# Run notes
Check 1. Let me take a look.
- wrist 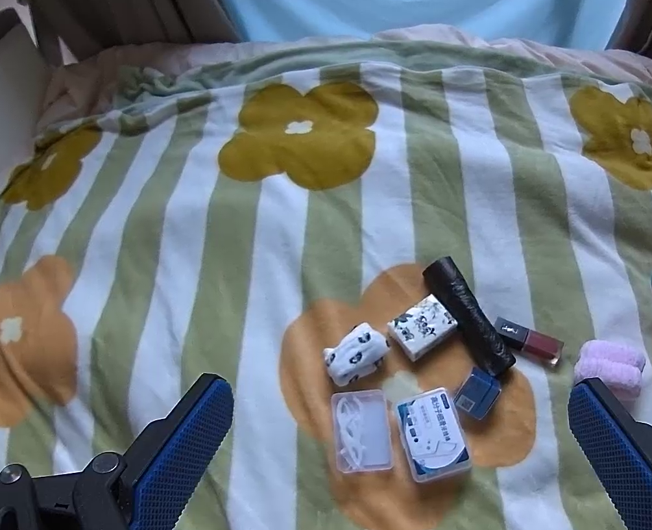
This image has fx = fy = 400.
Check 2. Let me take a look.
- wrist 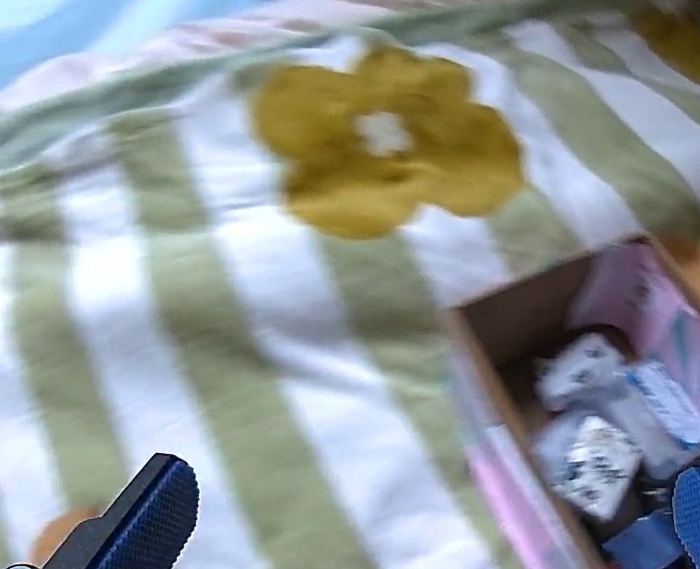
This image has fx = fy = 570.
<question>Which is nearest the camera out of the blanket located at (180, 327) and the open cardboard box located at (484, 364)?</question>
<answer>open cardboard box</answer>
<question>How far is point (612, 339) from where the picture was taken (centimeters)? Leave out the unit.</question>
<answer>44.2</answer>
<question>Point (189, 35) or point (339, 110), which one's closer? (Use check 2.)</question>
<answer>point (339, 110)</answer>
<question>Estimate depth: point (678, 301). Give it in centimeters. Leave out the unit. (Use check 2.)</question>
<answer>36.8</answer>
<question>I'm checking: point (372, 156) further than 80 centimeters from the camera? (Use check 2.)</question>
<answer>No</answer>
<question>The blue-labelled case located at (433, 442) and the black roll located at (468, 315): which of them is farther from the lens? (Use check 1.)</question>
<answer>black roll</answer>
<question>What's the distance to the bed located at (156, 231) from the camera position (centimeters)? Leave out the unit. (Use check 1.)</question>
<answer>54.0</answer>
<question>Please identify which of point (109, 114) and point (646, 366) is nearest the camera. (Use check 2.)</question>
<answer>point (646, 366)</answer>
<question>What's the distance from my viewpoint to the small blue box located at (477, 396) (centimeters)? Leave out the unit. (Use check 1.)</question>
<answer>35.3</answer>
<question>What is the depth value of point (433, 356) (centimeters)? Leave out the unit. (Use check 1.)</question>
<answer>41.8</answer>
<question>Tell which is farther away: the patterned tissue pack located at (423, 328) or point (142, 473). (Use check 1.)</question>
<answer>patterned tissue pack located at (423, 328)</answer>
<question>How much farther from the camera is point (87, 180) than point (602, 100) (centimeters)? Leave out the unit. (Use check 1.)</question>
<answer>12.5</answer>
